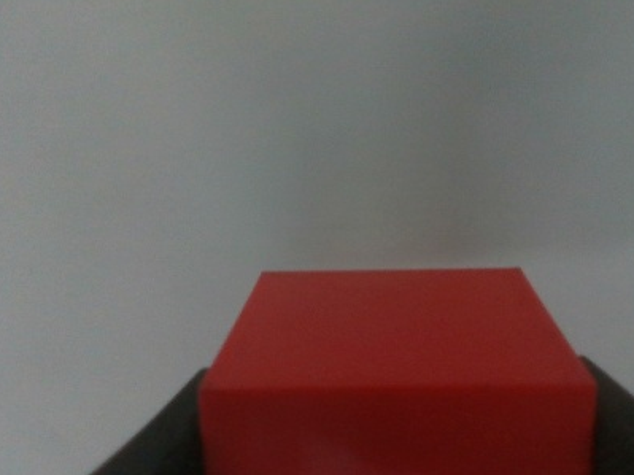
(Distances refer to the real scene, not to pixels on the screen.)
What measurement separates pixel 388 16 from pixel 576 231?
0.070m

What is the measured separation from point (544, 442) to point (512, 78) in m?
0.099

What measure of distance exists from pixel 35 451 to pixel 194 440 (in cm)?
12.4

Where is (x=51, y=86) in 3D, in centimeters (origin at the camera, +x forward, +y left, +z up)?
(17.9, 6.3, 3.6)

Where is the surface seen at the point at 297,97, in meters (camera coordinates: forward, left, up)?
(0.174, 0.005, 0.034)

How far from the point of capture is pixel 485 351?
0.368ft

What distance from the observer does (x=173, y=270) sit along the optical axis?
186 millimetres

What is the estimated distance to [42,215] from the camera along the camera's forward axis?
0.186 meters

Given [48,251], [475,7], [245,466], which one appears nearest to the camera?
[245,466]

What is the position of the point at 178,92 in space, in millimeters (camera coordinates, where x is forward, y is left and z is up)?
(177, 33, 35)

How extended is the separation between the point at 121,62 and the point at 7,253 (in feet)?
0.185

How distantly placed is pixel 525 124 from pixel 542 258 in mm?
34

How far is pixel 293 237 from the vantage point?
182mm

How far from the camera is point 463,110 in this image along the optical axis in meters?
0.172

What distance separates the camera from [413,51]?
0.170 metres

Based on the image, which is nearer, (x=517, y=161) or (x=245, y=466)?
(x=245, y=466)

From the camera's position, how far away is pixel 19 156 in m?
0.183

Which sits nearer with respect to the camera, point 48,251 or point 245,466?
point 245,466

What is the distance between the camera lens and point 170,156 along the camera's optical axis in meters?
0.180

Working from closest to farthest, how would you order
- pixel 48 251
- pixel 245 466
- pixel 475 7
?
pixel 245 466
pixel 475 7
pixel 48 251

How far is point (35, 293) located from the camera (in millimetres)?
190

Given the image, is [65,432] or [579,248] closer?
[579,248]

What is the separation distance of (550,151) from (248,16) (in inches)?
3.12
